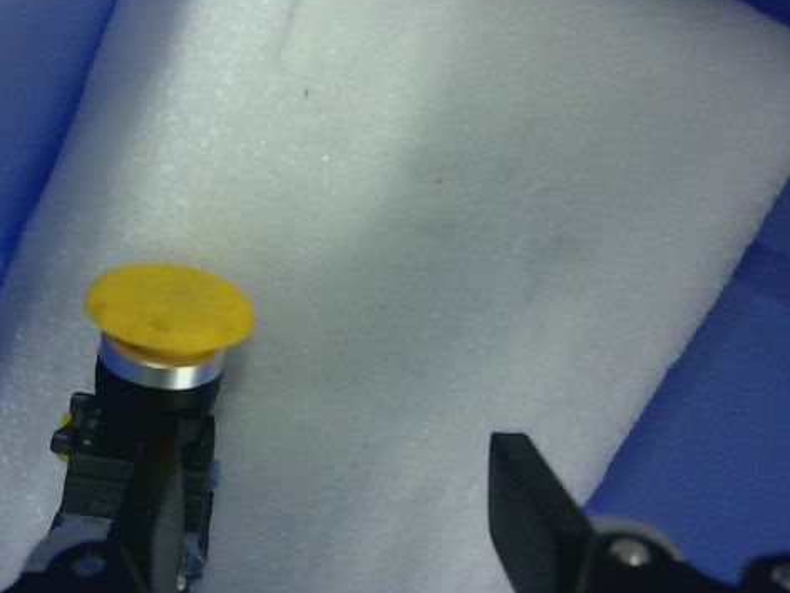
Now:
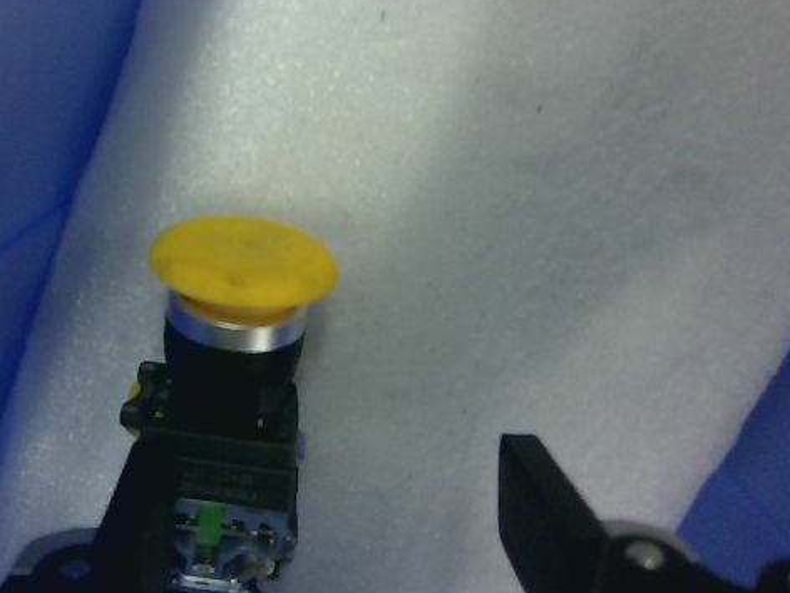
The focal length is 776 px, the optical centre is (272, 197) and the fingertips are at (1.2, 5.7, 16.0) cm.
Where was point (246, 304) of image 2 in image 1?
[170, 346]
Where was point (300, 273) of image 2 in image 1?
[220, 320]
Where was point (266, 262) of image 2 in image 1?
[190, 308]
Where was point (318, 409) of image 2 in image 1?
[233, 440]
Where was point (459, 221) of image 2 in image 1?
[366, 276]
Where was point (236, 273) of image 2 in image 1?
[162, 319]
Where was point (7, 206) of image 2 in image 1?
out of view
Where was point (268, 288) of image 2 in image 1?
[190, 333]
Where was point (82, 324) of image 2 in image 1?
[21, 355]
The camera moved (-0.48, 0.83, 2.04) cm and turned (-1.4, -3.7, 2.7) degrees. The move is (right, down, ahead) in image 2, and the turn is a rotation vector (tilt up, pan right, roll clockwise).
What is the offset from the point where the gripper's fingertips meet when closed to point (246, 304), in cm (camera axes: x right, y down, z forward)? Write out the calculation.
Same point in image 1: (170, 346)
Lens distortion: small
Corrected for the turn = (170, 346) rotated by (1.4, 3.7, -2.7) degrees = (228, 329)
Shift in y = 329 - 304 = 25 px
Pixels from centre = 329 - 197 = 132 px
Depth = (focal length * move down - pixels from centre * move ahead) / shift = (776 * 0.83 - 132 * 2.04) / 25 = (644.08 - 269.28) / 25 = 374.8 / 25 = 15.0 cm
Right of the camera = (x - centre x) * depth / focal length = (246 - 272) * 15.0 / 776 = -0.5 cm
Down from the camera = (y - centre y) * depth / focal length = (304 - 197) * 15.0 / 776 = 2.1 cm
From the fingertips = (right, down, depth) - fingertips = (-0.5, 2.1, 15.0) - (1.2, 5.7, 16.0) = (-1.7, -3.6, -1.0) cm
Between the fingers? no
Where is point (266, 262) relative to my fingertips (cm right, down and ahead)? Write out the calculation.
Same point in image 1: (190, 308)
Lens distortion: small
Corrected for the turn = (190, 308) rotated by (1.4, 3.7, -2.7) degrees = (245, 291)
Shift in y = 291 - 262 = 29 px
Pixels from centre = 291 - 197 = 94 px
Depth = (focal length * move down - pixels from centre * move ahead) / shift = (776 * 0.83 - 94 * 2.04) / 29 = (644.08 - 191.76) / 29 = 452.32 / 29 = 15.6 cm
Right of the camera = (x - centre x) * depth / focal length = (266 - 272) * 15.6 / 776 = -0.1 cm
Down from the camera = (y - centre y) * depth / focal length = (262 - 197) * 15.6 / 776 = 1.3 cm
From the fingertips = (right, down, depth) - fingertips = (-0.1, 1.3, 15.6) - (1.2, 5.7, 16.0) = (-1.3, -4.4, -0.4) cm
Between the fingers? no
